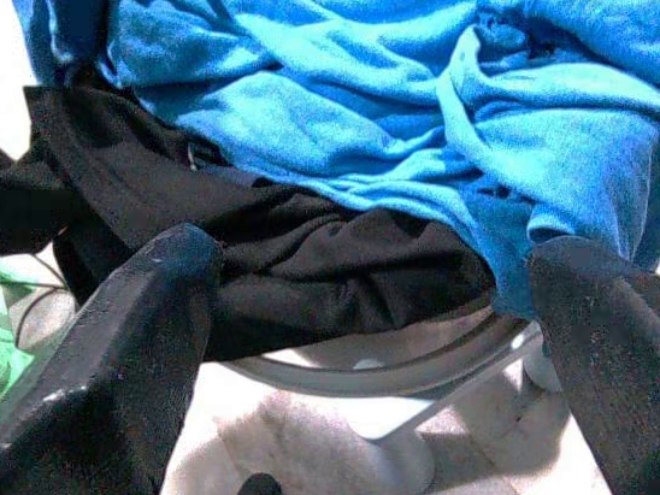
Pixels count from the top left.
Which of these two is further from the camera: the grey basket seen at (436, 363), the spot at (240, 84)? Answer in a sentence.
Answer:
The grey basket seen at (436, 363) sits farther back.
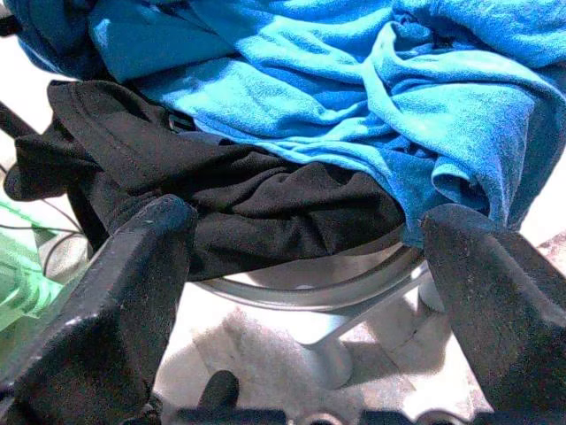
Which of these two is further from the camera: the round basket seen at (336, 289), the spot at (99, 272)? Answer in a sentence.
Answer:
The round basket seen at (336, 289) sits farther back.
